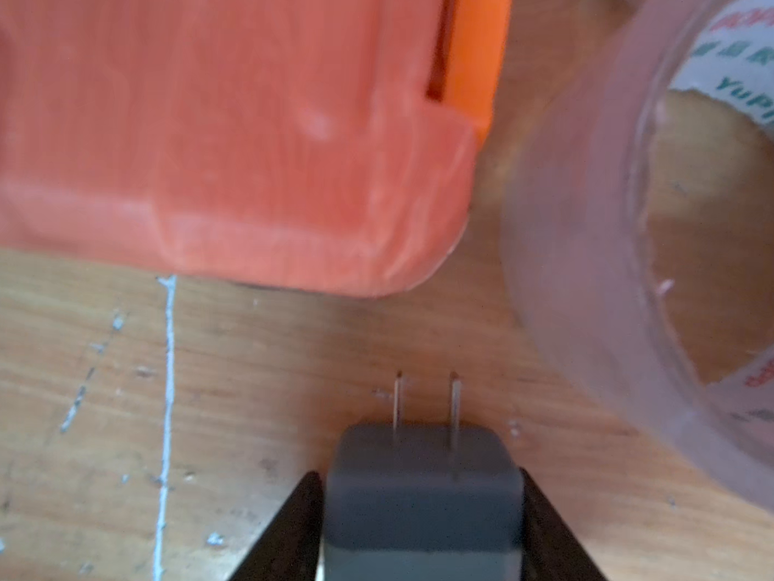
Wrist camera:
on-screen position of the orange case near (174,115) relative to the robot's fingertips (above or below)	above
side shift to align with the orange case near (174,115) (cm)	left 3
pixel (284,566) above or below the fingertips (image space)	below
